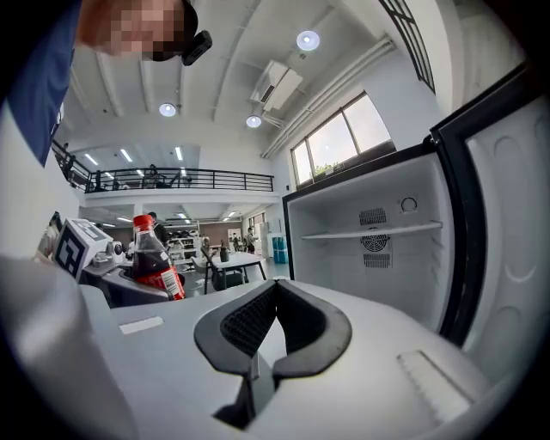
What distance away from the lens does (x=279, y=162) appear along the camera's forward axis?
5.131m

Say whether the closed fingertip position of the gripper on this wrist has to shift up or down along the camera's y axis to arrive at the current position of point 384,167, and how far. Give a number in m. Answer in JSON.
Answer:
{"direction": "up", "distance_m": 0.144}

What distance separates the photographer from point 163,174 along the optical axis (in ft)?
11.708

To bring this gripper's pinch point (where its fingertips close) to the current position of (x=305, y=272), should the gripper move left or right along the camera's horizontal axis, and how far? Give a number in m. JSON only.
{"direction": "right", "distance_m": 0.104}

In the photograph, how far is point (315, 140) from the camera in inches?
156.64

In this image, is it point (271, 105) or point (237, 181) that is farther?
point (237, 181)

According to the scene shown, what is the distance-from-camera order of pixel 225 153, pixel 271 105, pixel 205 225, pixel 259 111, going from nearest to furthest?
1. pixel 271 105
2. pixel 259 111
3. pixel 225 153
4. pixel 205 225

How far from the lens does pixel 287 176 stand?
4.808 meters

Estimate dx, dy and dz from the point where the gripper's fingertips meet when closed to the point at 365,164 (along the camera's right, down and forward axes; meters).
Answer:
(0.181, -0.156, 0.108)

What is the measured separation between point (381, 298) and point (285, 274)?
307.3 centimetres

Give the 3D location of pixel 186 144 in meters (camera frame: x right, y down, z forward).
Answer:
(-3.234, -2.604, 3.762)

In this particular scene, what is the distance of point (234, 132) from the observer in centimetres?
468.2

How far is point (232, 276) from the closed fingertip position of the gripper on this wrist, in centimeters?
182.1

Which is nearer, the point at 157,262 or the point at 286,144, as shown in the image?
the point at 157,262

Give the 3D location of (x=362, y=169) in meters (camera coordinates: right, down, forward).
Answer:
(0.170, -0.094, 0.221)

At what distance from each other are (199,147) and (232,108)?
6.015 ft

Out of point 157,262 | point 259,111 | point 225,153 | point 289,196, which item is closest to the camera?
point 157,262

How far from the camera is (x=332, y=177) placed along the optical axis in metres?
0.279

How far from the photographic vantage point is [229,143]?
4626 millimetres

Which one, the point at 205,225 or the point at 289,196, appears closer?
the point at 289,196

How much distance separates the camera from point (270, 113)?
389.9 centimetres

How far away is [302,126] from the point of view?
3971mm

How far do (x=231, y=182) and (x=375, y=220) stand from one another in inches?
192.21

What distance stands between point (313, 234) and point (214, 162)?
5081mm

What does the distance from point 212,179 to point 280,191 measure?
2.626m

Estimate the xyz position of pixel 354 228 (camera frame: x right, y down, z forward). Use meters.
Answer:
(0.282, 0.039, 0.427)

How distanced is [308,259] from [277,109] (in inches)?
203.01
